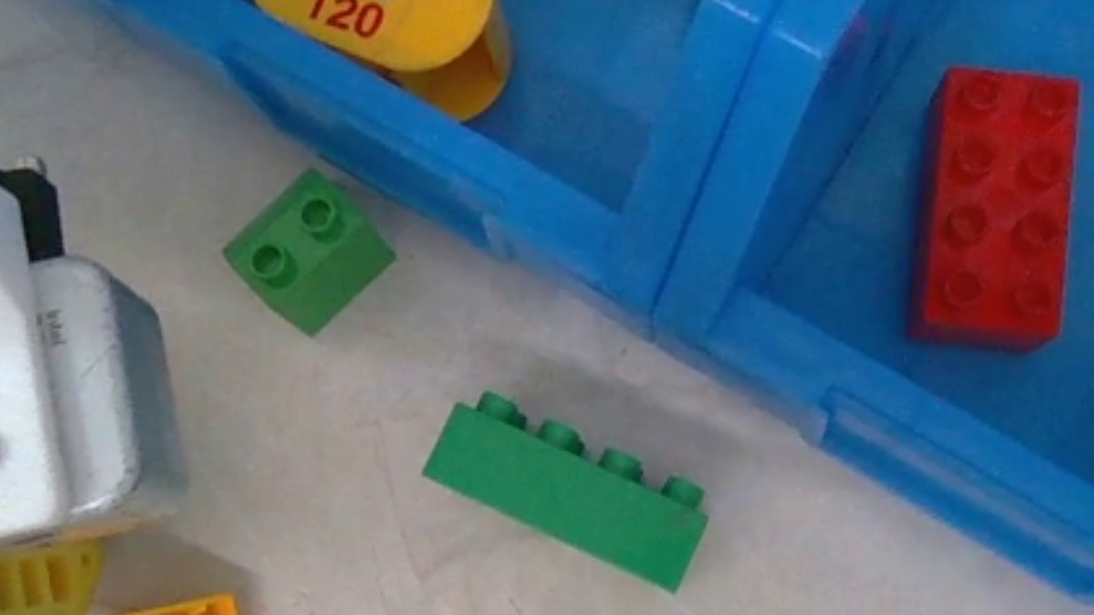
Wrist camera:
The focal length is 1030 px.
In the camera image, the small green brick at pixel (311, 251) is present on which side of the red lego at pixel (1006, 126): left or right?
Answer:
left
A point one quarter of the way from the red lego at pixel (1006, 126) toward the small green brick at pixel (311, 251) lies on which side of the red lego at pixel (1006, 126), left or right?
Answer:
left
